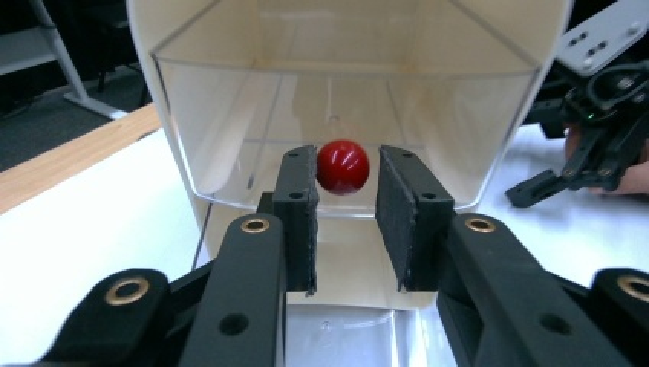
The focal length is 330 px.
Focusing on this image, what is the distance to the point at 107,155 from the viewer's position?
0.37 m

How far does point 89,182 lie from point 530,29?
13.74 inches

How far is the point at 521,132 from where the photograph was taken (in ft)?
1.30

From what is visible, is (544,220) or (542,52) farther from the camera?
(544,220)

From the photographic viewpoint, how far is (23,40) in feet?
5.18

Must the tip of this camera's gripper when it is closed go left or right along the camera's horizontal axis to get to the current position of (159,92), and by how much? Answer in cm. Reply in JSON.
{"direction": "left", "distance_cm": 5.9}

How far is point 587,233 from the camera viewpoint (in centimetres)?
27.3

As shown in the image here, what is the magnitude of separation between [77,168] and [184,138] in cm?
30.6

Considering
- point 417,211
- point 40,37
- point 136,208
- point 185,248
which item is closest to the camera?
point 417,211

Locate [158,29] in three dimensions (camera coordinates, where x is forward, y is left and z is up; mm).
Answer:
(113, 57, 53)

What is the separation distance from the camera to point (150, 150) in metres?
0.35

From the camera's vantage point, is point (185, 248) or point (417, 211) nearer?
point (417, 211)

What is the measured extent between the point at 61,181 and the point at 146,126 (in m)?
0.12

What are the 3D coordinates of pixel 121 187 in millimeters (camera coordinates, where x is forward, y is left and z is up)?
(300, 184, -3)

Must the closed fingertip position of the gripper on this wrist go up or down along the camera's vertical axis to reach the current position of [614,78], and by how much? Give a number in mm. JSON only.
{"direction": "up", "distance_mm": 71}

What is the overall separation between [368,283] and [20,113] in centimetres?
227.2

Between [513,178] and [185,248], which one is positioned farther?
[513,178]

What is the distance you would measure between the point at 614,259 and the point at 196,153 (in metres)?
0.31

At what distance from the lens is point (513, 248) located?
6.8cm

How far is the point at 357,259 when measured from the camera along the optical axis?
223 mm

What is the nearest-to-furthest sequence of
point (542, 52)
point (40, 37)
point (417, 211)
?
point (417, 211)
point (542, 52)
point (40, 37)

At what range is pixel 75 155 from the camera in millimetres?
368

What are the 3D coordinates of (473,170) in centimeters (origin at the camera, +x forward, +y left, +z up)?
(13.5, -6.1, 0.5)

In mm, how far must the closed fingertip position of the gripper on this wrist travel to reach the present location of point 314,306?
138

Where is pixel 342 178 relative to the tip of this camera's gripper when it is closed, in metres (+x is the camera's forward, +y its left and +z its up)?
(0.000, -0.001, -0.003)

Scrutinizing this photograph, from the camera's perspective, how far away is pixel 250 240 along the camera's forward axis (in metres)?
0.07

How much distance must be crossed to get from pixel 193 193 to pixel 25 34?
2.11 metres
